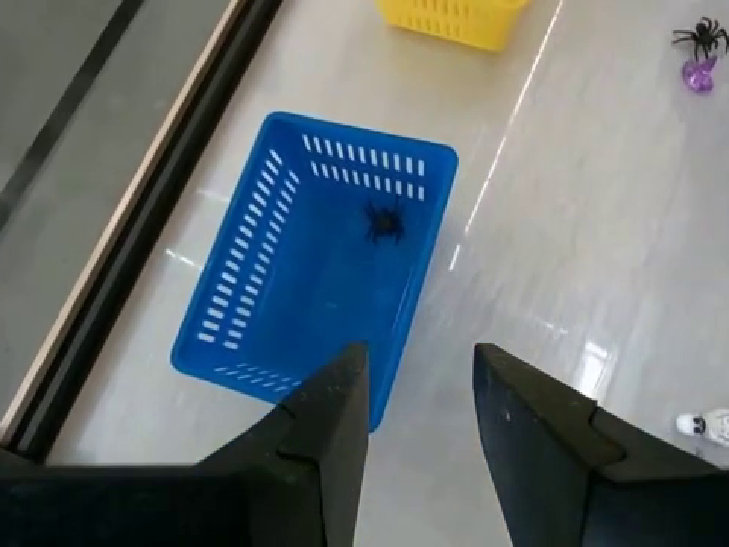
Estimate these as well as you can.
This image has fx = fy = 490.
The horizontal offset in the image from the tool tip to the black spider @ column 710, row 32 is 20.5 cm right.
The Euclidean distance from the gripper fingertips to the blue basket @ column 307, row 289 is 20.7 cm.
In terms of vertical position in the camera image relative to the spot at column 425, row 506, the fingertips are further up.
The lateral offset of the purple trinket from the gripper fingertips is 19.3 cm right.
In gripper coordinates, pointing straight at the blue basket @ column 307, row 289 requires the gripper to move down.
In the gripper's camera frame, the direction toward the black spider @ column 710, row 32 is up.
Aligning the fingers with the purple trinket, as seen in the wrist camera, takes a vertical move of 7.2 cm up.
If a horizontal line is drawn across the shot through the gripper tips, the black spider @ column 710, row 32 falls above it.
